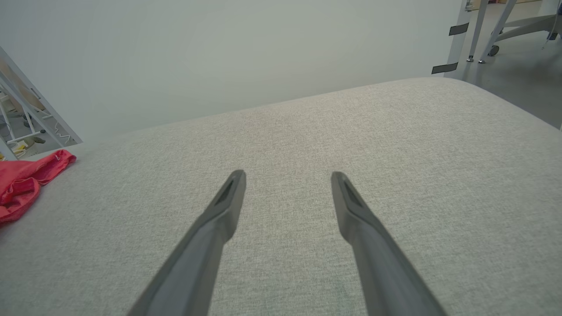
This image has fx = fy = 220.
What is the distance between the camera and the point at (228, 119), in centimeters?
I'd estimate 38.6 cm.

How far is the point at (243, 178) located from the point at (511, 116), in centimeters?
The distance is about 34.4 cm.

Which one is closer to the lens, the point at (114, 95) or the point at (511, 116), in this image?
The point at (511, 116) is in front.

